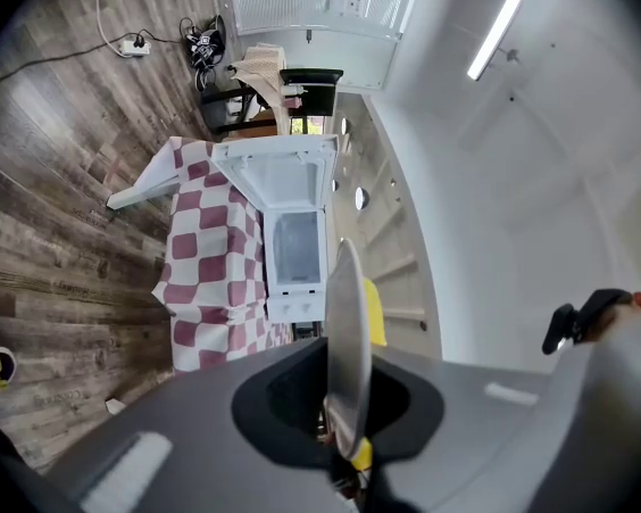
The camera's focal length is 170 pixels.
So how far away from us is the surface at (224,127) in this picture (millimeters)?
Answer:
1450 millimeters
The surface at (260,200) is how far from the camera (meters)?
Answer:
0.516 meters
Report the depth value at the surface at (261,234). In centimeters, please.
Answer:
65.6 centimeters
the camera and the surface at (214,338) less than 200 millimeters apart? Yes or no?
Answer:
No
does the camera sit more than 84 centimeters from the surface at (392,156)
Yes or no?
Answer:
Yes
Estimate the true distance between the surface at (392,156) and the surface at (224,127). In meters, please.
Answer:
2.129 meters
